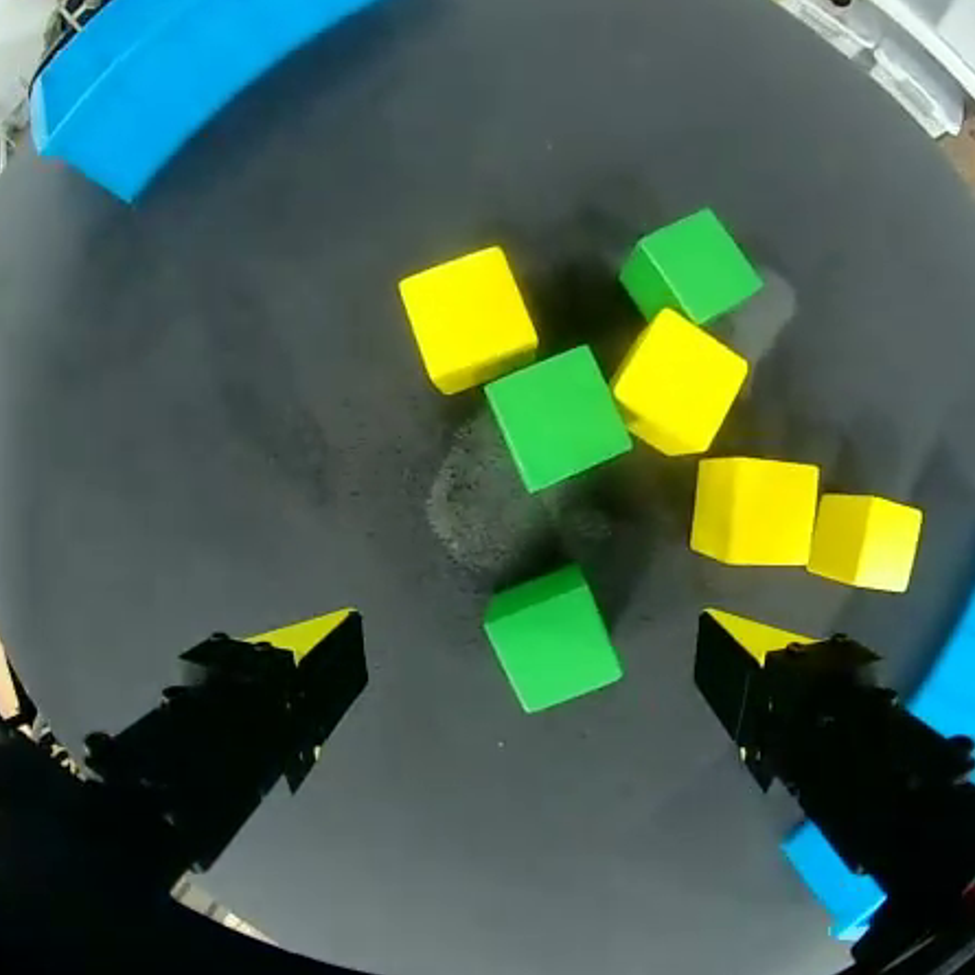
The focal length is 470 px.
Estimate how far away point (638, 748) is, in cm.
14.1
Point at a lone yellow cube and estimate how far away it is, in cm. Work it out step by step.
Pixel: (469, 318)
Opposite edges: (415, 341), (525, 300)
Apparent span = √((525 − 415)² + (341 − 300)²) = 117 px
True span ≈ 3.1 cm
Depth = focal length × true span / apparent span = 470 × 3.1 / 117 = 12.5 cm
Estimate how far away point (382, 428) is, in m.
0.140
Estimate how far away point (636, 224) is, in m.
0.145
